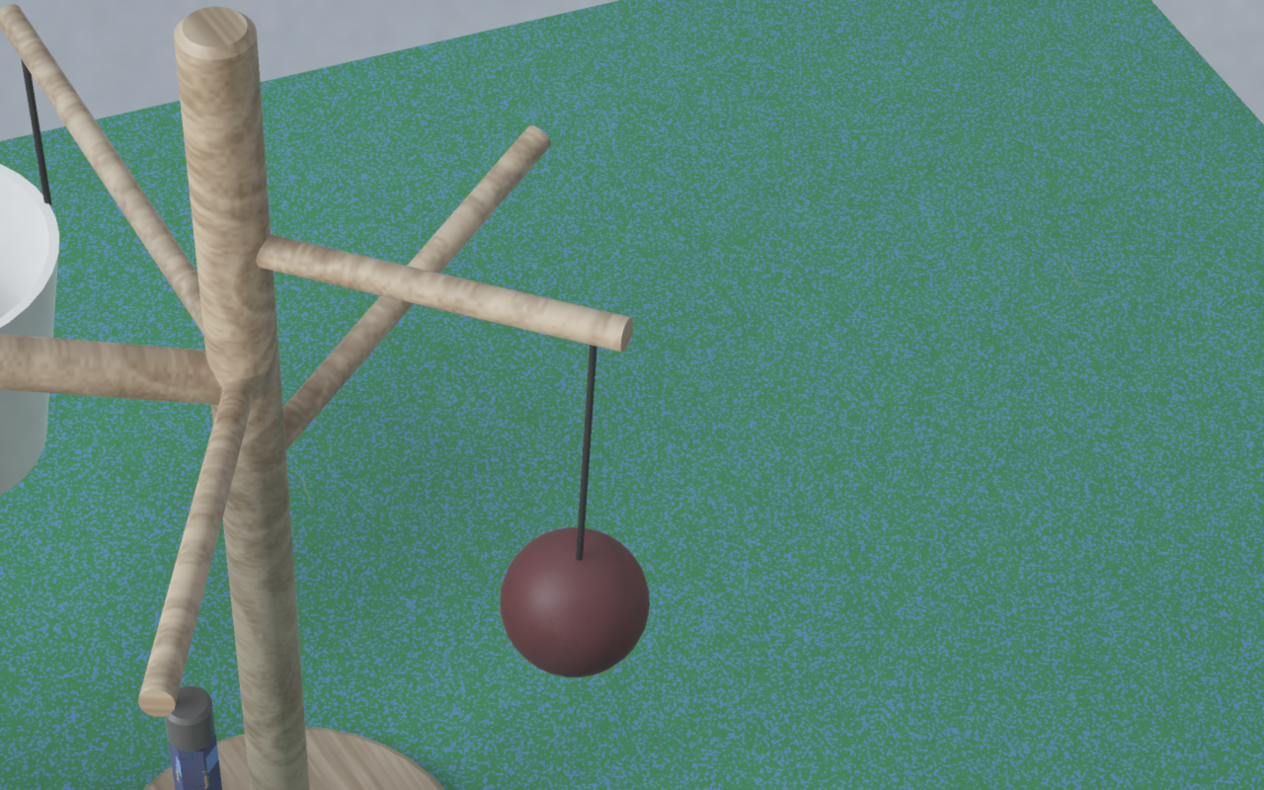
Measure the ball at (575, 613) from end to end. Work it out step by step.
Actual span ~ 3.9 cm
Edges: (575, 527), (575, 676)
Apparent span = 676 - 527 = 149 px
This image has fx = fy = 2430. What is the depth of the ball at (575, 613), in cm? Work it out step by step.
Depth = focal length * actual span / apparent span = 2430 * 3.9 / 149 = 63.6 cm
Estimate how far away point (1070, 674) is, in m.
0.90
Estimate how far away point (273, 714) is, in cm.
72.0
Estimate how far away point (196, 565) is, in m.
0.56
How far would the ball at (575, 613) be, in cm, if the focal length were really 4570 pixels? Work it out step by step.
Depth = focal length * actual span / apparent span = 4570 * 3.9 / 149 = 119.6 cm
